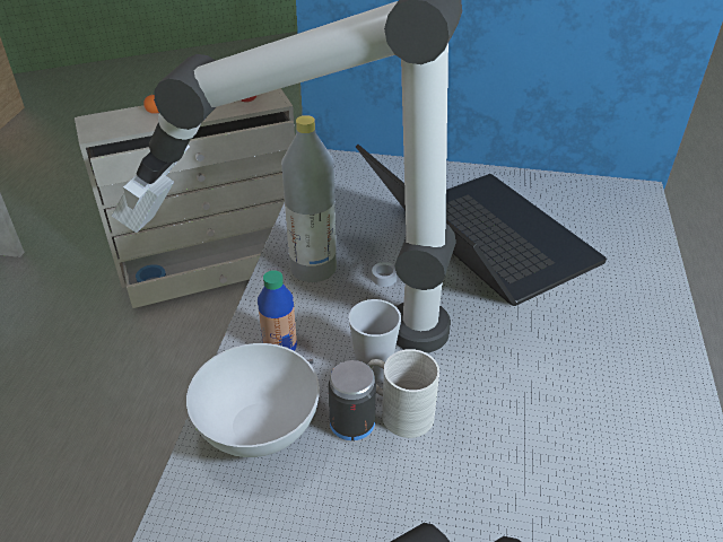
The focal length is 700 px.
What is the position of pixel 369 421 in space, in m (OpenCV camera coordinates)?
(0.012, 0.218, 1.014)

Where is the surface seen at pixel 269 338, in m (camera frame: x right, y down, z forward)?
(-0.148, 0.108, 1.127)

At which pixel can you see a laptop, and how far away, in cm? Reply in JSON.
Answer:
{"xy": [505, 236], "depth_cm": 138.0}

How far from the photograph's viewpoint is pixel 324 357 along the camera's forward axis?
1.155 m

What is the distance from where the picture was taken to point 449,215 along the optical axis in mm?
1435

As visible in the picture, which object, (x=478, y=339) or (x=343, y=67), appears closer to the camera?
(x=343, y=67)

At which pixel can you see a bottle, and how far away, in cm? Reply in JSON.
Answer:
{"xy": [310, 204], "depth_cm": 118.0}

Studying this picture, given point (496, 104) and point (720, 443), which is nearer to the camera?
point (720, 443)

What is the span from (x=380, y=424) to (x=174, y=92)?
565mm

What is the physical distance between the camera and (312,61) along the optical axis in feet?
2.938

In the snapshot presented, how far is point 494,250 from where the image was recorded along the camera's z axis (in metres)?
1.349

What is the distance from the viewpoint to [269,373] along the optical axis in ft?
3.565

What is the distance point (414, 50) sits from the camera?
0.835 metres

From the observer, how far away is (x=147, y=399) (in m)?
2.140

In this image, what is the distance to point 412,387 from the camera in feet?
3.534

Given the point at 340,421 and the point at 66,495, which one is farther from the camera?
the point at 66,495

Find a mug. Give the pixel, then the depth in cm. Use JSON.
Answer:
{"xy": [408, 404], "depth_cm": 98.5}

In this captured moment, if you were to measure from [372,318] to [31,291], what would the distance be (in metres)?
1.832

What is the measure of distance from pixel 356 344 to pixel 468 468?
0.244 m

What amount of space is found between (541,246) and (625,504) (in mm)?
544
